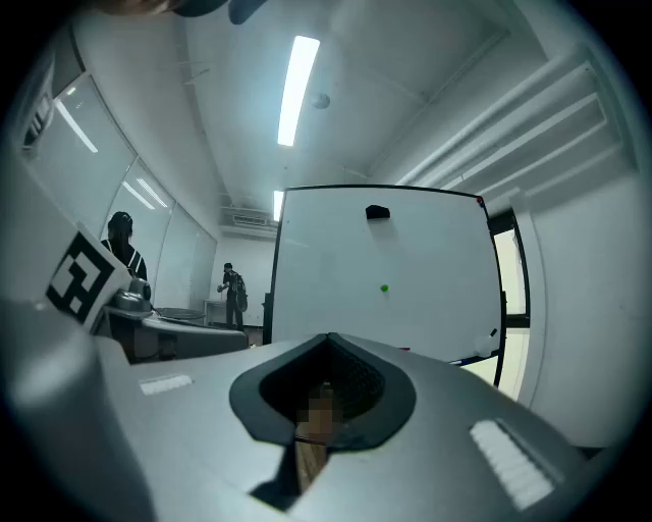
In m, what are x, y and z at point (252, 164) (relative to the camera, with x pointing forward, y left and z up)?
(2.589, 1.487, 1.857)

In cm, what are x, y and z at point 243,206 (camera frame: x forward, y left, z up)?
(393.7, 236.8, 148.2)

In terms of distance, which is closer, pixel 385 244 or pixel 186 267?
pixel 385 244

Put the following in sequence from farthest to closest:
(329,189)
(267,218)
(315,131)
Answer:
(267,218) > (315,131) > (329,189)

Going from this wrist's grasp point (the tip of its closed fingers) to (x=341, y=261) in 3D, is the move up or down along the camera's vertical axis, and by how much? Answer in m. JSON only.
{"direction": "up", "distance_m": 0.040}

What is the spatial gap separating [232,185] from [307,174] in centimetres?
193.2

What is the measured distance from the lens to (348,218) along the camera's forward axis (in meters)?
0.737

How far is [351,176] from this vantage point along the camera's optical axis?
8.900ft

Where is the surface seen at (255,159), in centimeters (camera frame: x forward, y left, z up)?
(247.0, 137.0, 188.0)

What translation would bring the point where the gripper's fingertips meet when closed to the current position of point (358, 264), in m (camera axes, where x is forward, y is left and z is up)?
(0.573, -0.144, 0.027)

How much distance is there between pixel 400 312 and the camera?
60.8 centimetres

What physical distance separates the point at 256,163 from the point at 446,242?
10.743ft

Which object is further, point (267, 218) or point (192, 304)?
point (267, 218)

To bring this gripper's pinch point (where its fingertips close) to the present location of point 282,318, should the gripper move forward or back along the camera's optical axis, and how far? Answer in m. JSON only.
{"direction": "forward", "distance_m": 0.554}

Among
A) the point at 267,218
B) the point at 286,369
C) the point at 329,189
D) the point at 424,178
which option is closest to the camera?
the point at 286,369

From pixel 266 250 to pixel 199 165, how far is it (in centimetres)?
264.6

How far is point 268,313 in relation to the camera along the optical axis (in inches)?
26.49

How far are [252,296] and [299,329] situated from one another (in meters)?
3.720

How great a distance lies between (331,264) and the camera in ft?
2.275

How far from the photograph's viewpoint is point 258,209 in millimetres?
3955

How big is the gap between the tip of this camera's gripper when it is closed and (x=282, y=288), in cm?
62.7

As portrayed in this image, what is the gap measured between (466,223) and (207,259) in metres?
4.722

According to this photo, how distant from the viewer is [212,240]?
3585mm

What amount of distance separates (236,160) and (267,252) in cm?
244.3

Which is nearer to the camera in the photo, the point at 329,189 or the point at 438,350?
the point at 438,350

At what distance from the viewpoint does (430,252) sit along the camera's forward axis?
650mm

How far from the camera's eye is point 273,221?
164.17 inches
